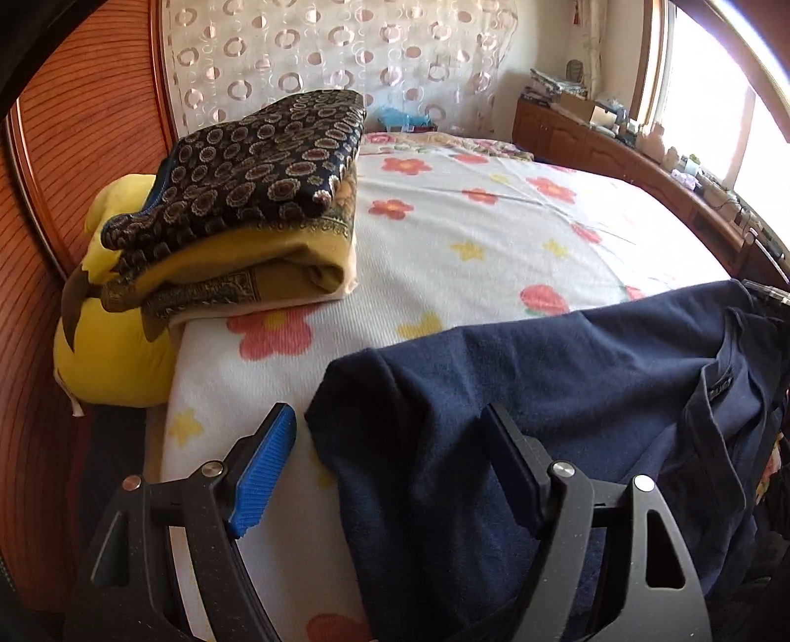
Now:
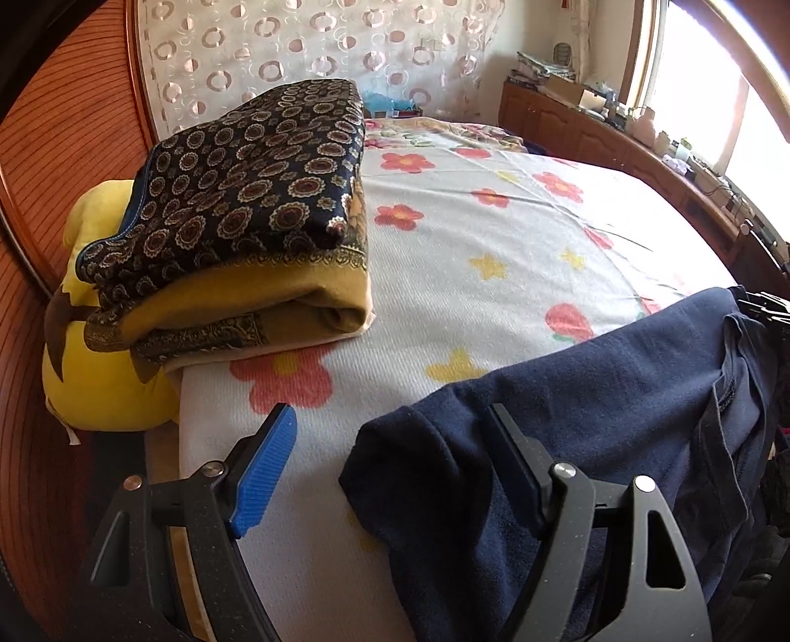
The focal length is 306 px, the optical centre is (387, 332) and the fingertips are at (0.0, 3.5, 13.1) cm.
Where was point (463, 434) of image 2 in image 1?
[417, 374]
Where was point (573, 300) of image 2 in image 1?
[551, 282]
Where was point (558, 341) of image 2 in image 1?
[530, 315]
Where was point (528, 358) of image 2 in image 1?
[495, 322]
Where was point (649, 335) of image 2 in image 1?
[631, 316]
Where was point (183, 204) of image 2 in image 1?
[200, 185]
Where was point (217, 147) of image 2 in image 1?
[233, 143]
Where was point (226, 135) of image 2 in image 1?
[241, 133]
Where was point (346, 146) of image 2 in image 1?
[340, 142]
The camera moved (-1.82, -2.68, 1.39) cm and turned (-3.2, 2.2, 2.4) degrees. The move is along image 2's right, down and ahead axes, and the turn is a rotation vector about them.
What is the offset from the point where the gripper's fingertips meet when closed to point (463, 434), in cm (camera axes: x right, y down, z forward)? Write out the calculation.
Match in image 1: (417, 374)
Lens distortion: small
Without the rotation = (417, 374) rotated by (3.2, -2.2, -2.4) degrees = (406, 356)
Shift in y = 356 - 434 = -78 px
Pixels from centre = 356 - 332 = 24 px
Depth = (focal length * move down - pixels from centre * move ahead) / shift = (306 * (-2.68) - 24 * 1.39) / (-78) = (-820.08 - 33.36) / (-78) = -853.44 / (-78) = 10.9 cm
Right of the camera ≈ 2.9 cm
Down from the camera ≈ 3.8 cm
Offset = (right, down, depth) - fingertips = (2.9, 3.8, 10.9) - (0.0, 3.5, 13.1) = (2.9, 0.3, -2.2) cm
Between the fingers? maybe
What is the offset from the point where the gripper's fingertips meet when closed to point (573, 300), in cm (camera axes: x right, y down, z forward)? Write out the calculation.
Match in image 1: (551, 282)
Lens distortion: significant, but it mostly cancels in the depth
Without the rotation = (551, 282) rotated by (3.2, -2.2, -2.4) degrees = (535, 259)
Shift in y = 259 - 300 = -41 px
Pixels from centre = 259 - 332 = -73 px
Depth = (focal length * move down - pixels from centre * move ahead) / shift = (306 * (-2.68) - (-73) * 1.39) / (-41) = (-820.08 - (-101.47)) / (-41) = -718.61 / (-41) = 17.5 cm
Right of the camera ≈ 12.3 cm
Down from the camera ≈ -2.1 cm
Offset = (right, down, depth) - fingertips = (12.3, -2.1, 17.5) - (0.0, 3.5, 13.1) = (12.3, -5.6, 4.4) cm
Between the fingers? no
